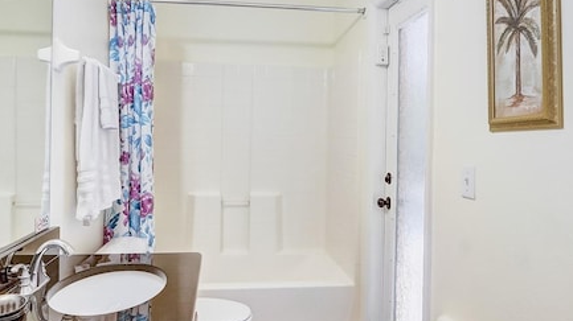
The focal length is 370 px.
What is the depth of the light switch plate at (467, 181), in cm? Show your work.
Edges: (468, 167), (468, 199)
True size ≈ 11.2 cm
Size in the image = 199 - 167 = 32 px
Distance from the camera = focal length × true size / size in the image = 370 × 11.2 / 32 = 129.5 cm
